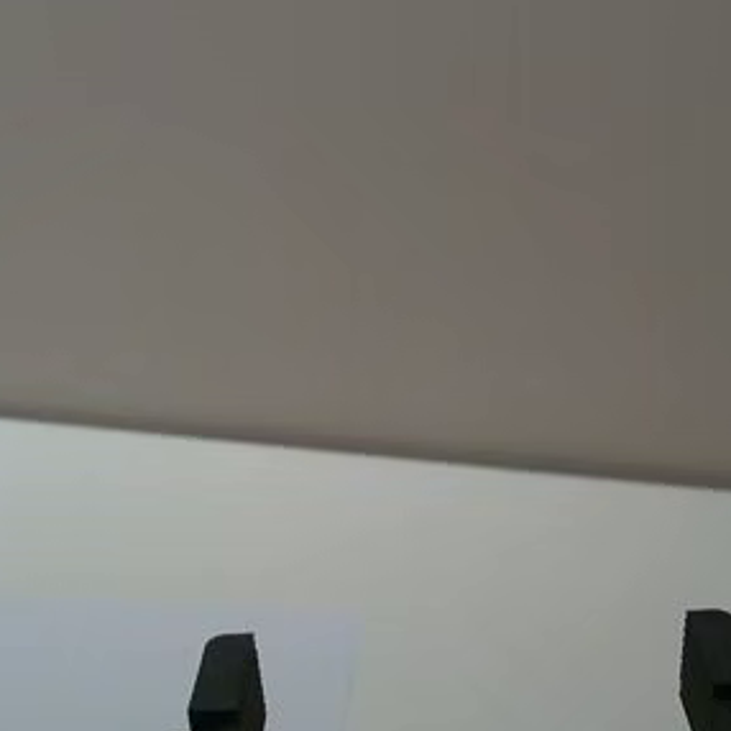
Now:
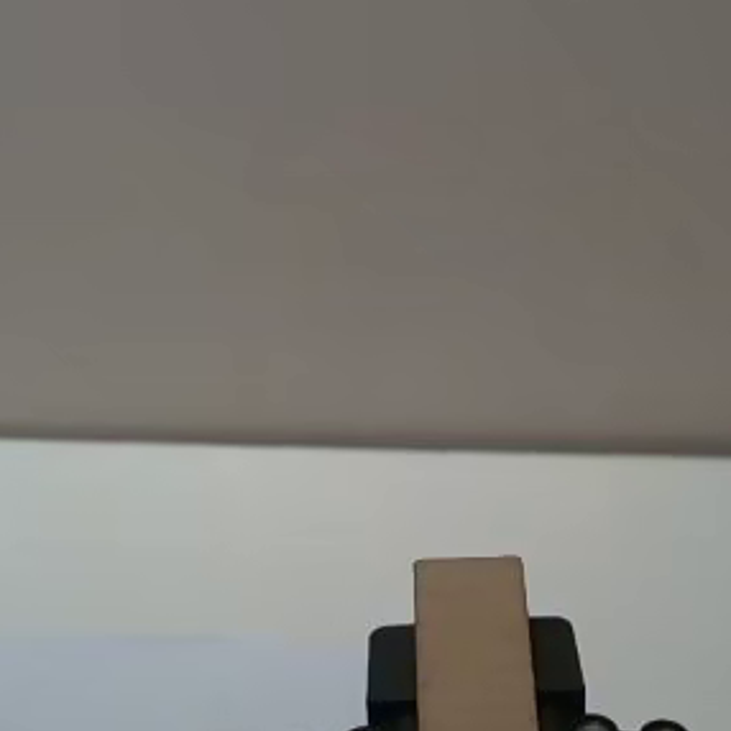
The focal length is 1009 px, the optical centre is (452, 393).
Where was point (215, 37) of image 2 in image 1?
[130, 36]
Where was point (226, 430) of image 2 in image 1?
[81, 415]
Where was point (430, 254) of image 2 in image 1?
[300, 260]
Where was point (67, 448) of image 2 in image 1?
out of view
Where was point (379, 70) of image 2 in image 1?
[275, 86]
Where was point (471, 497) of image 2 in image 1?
[314, 481]
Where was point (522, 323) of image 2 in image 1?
[376, 334]
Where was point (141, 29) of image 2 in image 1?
[62, 19]
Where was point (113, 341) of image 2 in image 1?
out of view
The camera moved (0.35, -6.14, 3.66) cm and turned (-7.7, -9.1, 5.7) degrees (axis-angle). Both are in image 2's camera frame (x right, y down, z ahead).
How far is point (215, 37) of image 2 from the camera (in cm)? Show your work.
Match in image 1: (130, 36)
Lens distortion: small
With the camera's turn undone = (130, 36) rotated by (7.7, 9.1, -5.7) degrees = (246, -79)
Parallax in y = -79 − 37 = -116 px
Pixels from centre = -79 − 393 = -472 px
Depth = (focal length × move down − pixels from centre × move ahead) / parallax = (1009 × (-6.14) − (-472) × 3.66) / (-116) = (-6195.26 − (-1727.52)) / (-116) = -4467.74 / (-116) = 38.5 cm
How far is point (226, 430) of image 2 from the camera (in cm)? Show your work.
Match in image 1: (81, 415)
Lens distortion: small
With the camera's turn undone = (81, 415) rotated by (7.7, 9.1, -5.7) degrees = (250, 309)
Parallax in y = 309 − 430 = -121 px
Pixels from centre = 309 − 393 = -84 px
Depth = (focal length × move down − pixels from centre × move ahead) / parallax = (1009 × (-6.14) − (-84) × 3.66) / (-121) = (-6195.26 − (-307.44)) / (-121) = -5887.82 / (-121) = 48.7 cm
